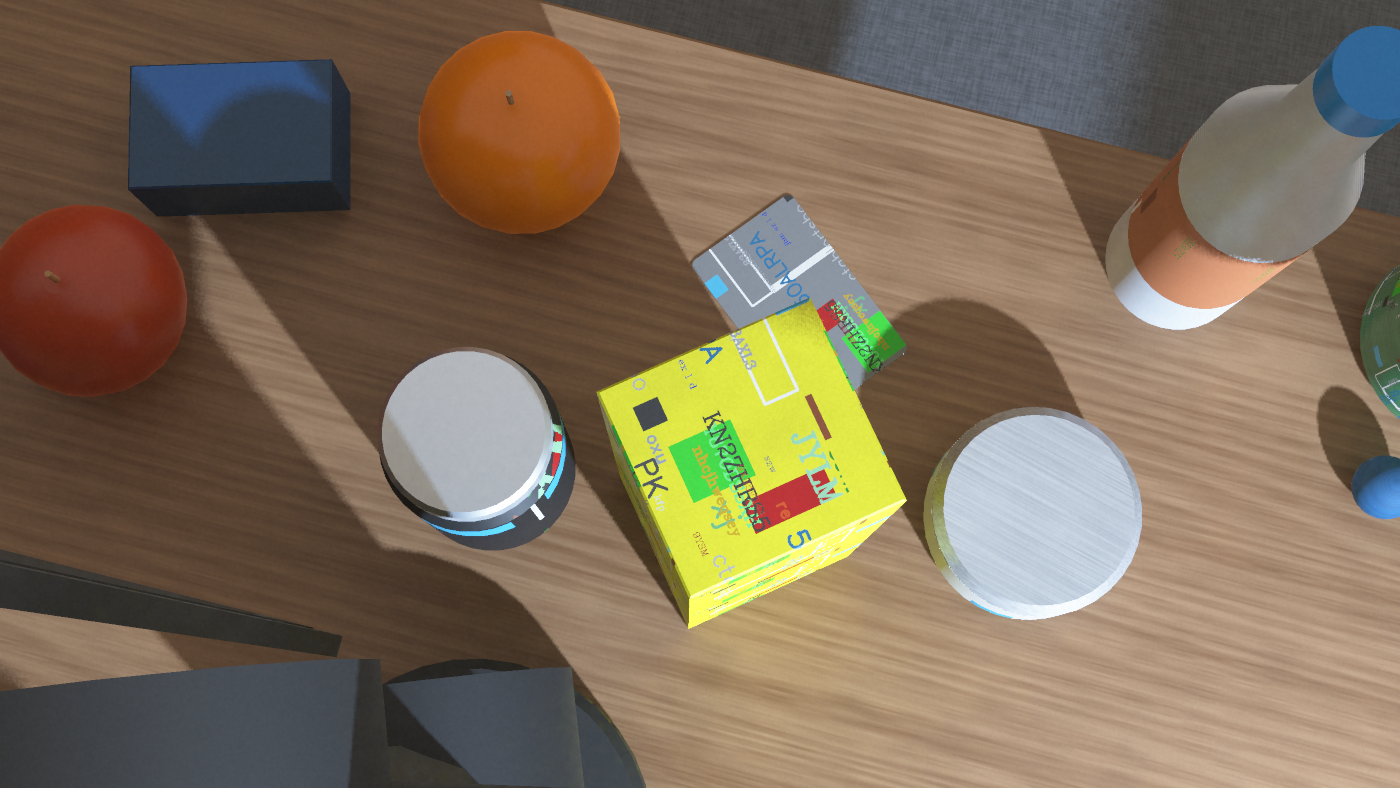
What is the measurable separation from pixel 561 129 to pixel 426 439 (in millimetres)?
141

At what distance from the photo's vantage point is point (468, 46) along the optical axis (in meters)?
0.717

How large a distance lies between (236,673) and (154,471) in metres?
0.444

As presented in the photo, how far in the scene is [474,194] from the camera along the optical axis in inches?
27.82

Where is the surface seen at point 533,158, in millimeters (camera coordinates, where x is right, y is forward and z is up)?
(-66, 696, 93)

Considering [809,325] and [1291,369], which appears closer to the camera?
[809,325]

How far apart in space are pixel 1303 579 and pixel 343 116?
45.1 centimetres

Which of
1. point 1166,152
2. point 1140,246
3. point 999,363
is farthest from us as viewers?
point 1166,152

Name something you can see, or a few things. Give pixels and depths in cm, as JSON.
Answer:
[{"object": "box", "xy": [749, 461], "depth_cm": 54.2}, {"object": "ball", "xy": [1378, 487], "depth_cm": 72.3}]

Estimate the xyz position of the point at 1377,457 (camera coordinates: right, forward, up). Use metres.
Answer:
(0.281, 0.733, -0.026)

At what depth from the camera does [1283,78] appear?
4.637 feet

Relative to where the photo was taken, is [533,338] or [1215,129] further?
[533,338]

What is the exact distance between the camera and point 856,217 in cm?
76.7

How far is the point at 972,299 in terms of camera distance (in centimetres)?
76.1

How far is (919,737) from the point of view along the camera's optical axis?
2.389 feet

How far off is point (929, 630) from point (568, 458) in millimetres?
169

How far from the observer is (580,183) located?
27.98 inches

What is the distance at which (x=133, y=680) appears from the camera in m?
0.317
